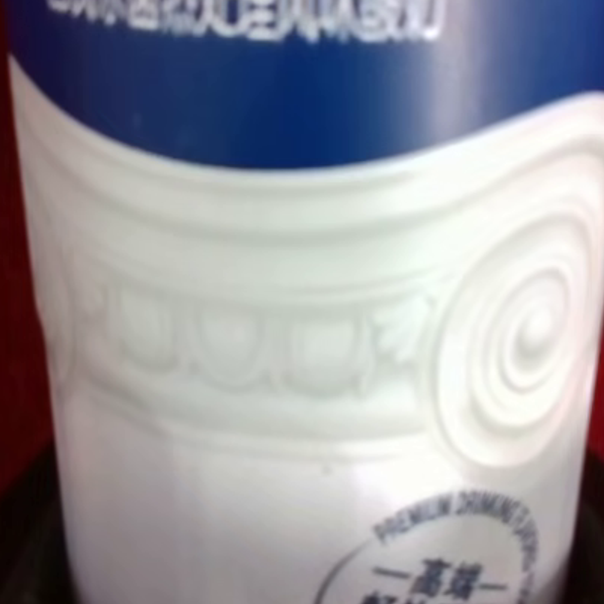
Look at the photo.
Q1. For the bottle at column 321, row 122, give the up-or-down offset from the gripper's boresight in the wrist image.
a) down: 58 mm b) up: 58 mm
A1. b

